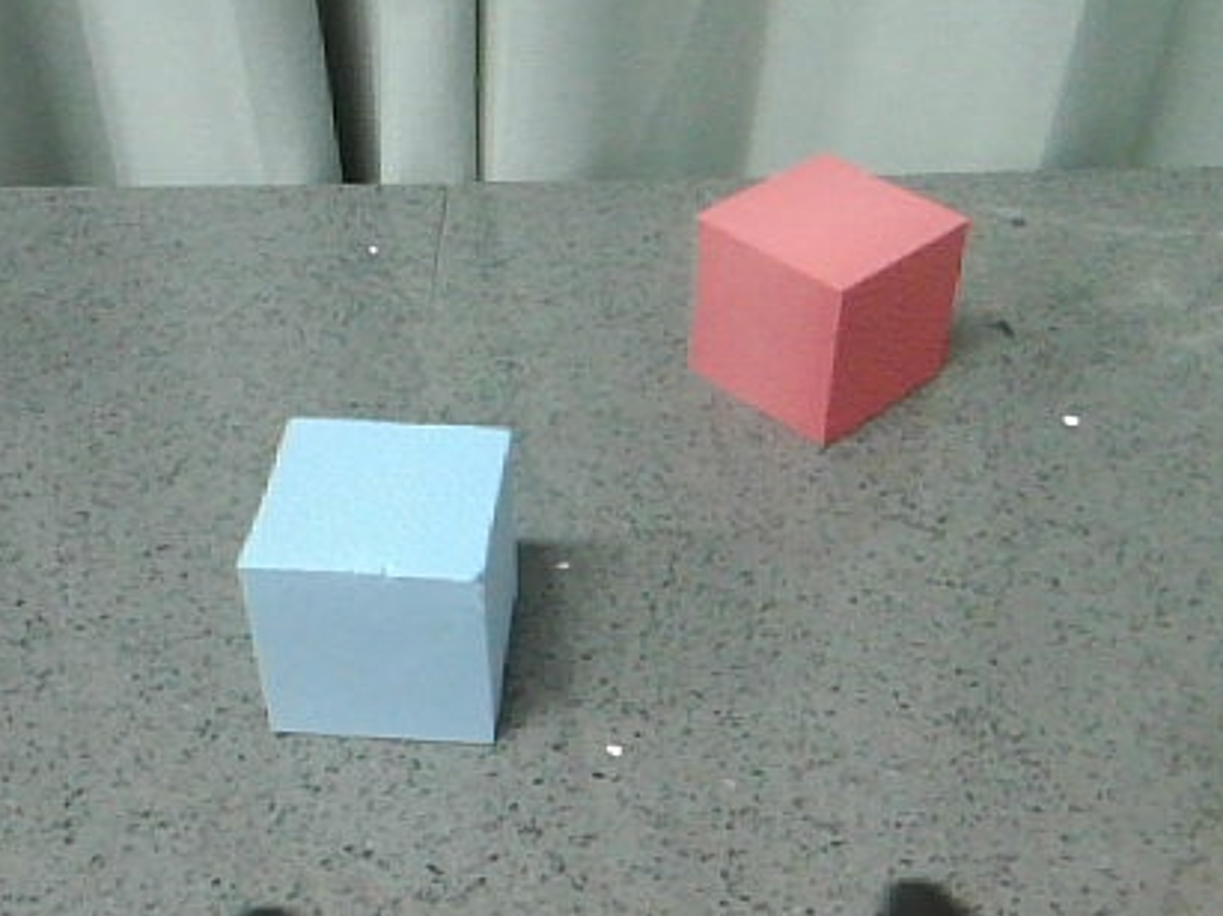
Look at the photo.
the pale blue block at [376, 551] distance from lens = 35.1 centimeters
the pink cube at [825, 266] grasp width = 8.4 centimeters
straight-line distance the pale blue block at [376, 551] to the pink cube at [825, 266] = 17.5 centimeters
